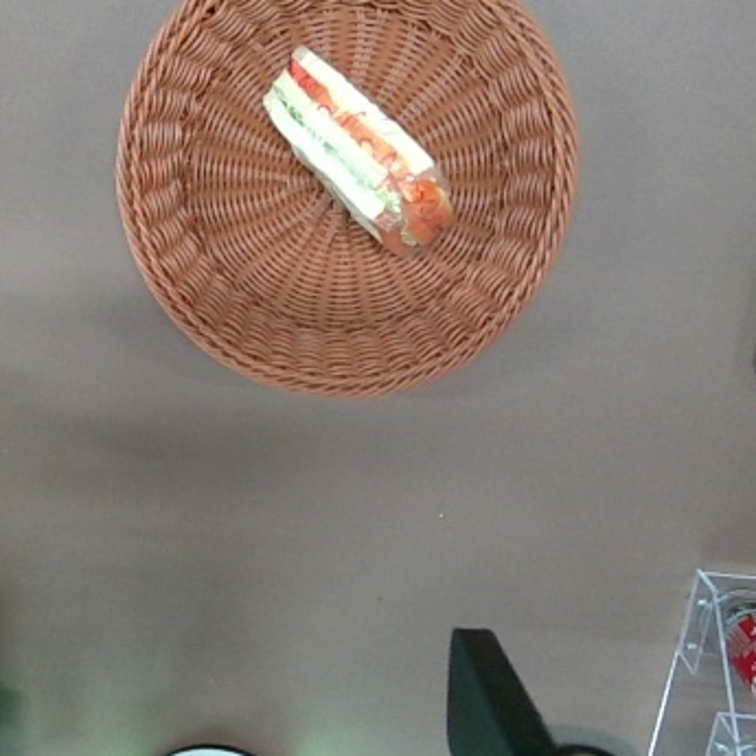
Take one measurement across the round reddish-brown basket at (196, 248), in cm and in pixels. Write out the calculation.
Real size ≈ 29.0 cm
Edge pixels: (117, 162), (577, 162)
Size in the image = 577 - 117 = 460 px
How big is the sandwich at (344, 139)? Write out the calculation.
Real size ≈ 14.4 cm
Edge pixels: (280, 75), (438, 233)
Size in the image = sqrt((438 - 280)^2 + (233 - 75)^2) = 223 px
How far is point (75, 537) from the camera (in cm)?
69.4
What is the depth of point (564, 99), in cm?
51.7
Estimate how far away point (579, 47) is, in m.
0.556
